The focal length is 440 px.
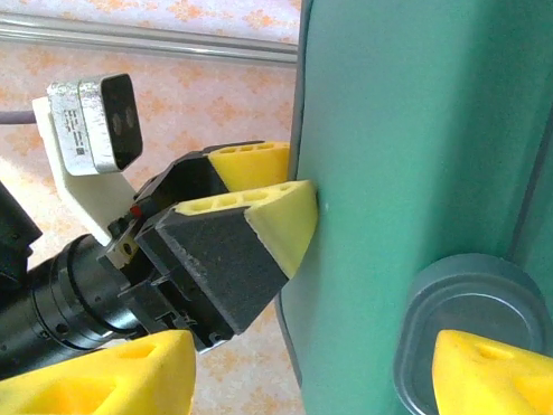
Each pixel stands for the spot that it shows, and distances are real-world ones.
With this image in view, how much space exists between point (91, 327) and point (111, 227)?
0.06m

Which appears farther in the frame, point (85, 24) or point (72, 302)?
point (85, 24)

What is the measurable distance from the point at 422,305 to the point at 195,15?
0.75 m

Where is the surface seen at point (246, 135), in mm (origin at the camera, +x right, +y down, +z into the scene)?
(-53, -130, 796)

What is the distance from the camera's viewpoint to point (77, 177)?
0.21 meters

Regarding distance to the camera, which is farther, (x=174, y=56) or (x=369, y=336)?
(x=174, y=56)

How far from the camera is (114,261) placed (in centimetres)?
20.0

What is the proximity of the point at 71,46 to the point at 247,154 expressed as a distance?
65.6 cm

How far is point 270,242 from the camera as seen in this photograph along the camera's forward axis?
184 millimetres

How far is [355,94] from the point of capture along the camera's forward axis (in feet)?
0.50

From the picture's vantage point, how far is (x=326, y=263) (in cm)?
18.5

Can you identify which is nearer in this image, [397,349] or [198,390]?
[397,349]

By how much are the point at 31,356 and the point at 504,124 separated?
25.2cm

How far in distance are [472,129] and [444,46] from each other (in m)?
0.02

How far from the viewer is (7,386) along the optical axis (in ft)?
0.24

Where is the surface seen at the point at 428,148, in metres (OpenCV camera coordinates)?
(0.039, -0.015, 0.108)

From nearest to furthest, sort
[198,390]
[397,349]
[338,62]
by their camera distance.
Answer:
[397,349]
[338,62]
[198,390]

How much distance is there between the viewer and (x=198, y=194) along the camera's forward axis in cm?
26.4

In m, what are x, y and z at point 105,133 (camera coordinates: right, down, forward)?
(-0.074, -0.032, 0.196)

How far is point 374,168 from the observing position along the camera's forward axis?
0.14 metres

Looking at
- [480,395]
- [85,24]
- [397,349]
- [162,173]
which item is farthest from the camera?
[85,24]

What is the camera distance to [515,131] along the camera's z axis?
0.10m

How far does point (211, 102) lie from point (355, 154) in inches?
26.81
